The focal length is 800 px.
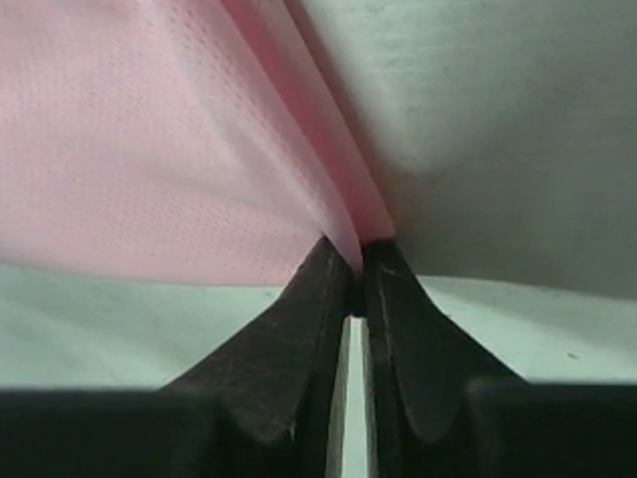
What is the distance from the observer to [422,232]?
0.442 ft

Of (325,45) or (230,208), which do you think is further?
(230,208)

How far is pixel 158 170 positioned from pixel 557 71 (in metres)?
0.08

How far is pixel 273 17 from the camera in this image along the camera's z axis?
0.345 feet

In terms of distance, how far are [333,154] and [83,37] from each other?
0.04m

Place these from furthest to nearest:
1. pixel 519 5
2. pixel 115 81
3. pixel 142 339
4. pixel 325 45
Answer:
pixel 142 339 → pixel 115 81 → pixel 325 45 → pixel 519 5

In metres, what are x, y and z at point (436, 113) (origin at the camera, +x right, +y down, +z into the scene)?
(0.016, -0.017, 0.108)

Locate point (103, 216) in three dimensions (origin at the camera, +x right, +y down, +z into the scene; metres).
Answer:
(-0.048, -0.005, 0.184)

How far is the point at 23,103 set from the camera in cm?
15.7

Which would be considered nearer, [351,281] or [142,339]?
[351,281]

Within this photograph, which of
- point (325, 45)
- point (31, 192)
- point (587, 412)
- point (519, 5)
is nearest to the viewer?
point (587, 412)

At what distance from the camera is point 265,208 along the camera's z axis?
147mm

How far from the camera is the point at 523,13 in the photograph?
0.09 m

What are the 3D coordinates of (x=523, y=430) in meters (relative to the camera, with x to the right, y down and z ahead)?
(0.008, 0.008, 0.033)

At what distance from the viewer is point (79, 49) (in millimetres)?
133

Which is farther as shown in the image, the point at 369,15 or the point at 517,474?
the point at 369,15

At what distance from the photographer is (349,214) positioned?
0.13m

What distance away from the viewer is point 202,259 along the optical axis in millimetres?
176

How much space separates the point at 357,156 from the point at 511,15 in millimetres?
39

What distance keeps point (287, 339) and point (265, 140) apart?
0.128ft

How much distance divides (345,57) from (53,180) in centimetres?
9.8

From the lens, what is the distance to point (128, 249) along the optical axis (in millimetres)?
192

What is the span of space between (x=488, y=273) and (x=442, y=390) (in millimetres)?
60
